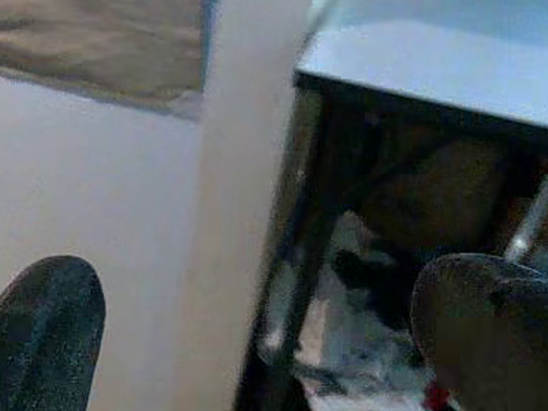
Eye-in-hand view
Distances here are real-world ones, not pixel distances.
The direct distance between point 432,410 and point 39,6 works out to 74.8 cm.
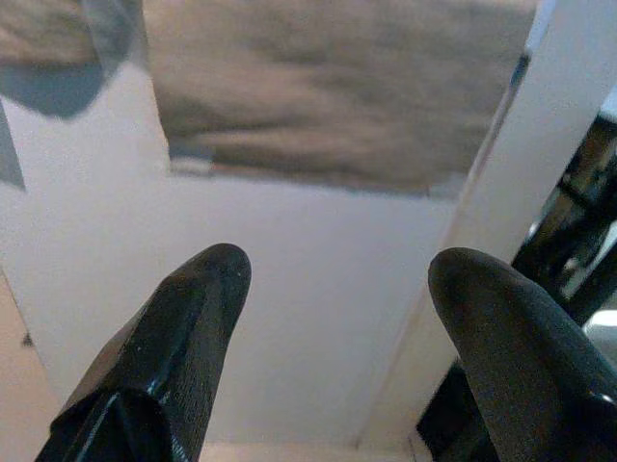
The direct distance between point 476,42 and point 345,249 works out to 26.6 cm.
